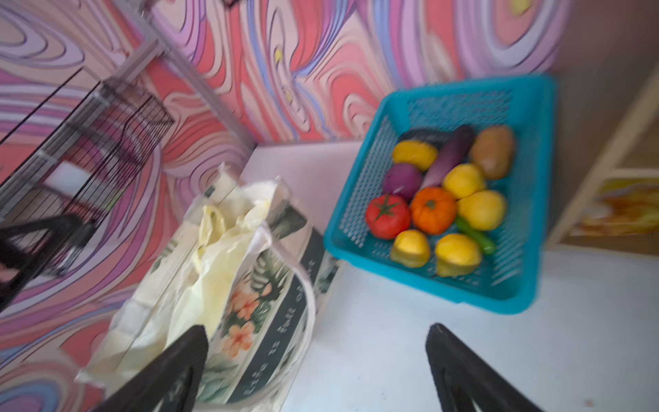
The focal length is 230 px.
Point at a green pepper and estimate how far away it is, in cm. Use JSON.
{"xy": [486, 243], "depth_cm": 34.2}
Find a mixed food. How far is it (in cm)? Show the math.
Location: (436, 192)
Edge pixels: (421, 266), (458, 127)
Size in pixels = √((458 - 421)² + (266 - 127)²) = 144 px
True size ≈ 24.8 cm
Depth = focal length × true size / size in pixels = 230 × 24.8 / 144 = 39.6 cm
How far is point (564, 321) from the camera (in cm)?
28.8
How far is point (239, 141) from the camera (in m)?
0.851
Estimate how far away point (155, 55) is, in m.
0.602
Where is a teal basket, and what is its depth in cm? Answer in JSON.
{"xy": [513, 102], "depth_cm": 37.3}
